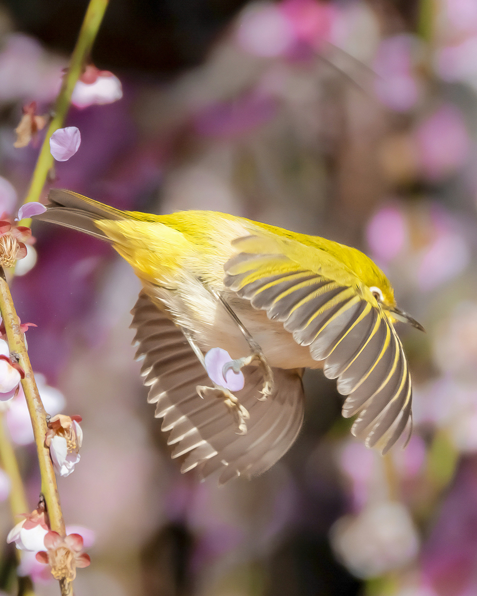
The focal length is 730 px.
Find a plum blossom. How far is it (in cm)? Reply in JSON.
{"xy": [375, 539], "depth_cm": 23.3}
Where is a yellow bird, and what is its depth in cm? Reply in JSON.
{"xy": [256, 329], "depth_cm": 18.1}
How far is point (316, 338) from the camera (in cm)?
16.2
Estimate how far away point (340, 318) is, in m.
0.165
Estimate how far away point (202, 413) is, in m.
0.197
